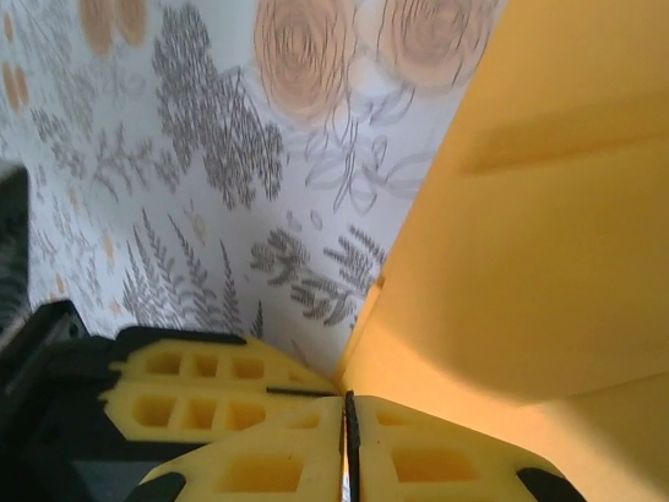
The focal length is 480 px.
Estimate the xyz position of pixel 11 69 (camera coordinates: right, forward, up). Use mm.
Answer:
(-242, 355, 136)

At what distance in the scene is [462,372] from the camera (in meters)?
0.109

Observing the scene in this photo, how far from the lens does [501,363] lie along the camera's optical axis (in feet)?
0.330

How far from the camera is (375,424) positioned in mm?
77

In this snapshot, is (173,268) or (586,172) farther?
(173,268)

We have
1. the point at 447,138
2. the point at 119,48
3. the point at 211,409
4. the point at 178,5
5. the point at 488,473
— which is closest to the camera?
the point at 488,473

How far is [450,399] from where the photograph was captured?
114 mm

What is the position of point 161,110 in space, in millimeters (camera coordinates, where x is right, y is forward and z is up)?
(-68, 188, 55)

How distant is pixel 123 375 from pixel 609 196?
0.125 m

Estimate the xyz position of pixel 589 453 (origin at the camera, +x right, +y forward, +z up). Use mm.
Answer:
(49, 91, -39)

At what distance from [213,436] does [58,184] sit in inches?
11.38

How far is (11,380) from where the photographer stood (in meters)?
0.142

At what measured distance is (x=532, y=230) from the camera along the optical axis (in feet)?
0.288

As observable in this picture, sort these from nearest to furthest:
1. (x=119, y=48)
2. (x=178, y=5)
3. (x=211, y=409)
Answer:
(x=211, y=409)
(x=178, y=5)
(x=119, y=48)

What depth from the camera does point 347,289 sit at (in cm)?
13.2

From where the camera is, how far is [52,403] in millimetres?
128

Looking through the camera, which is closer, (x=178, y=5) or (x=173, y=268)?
(x=178, y=5)

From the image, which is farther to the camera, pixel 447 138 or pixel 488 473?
pixel 447 138

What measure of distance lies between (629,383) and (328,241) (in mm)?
77

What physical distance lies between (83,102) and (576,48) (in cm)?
25.3

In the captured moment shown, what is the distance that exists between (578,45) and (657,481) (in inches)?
2.97

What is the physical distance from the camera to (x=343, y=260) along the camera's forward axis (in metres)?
0.130

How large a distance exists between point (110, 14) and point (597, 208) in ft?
0.683
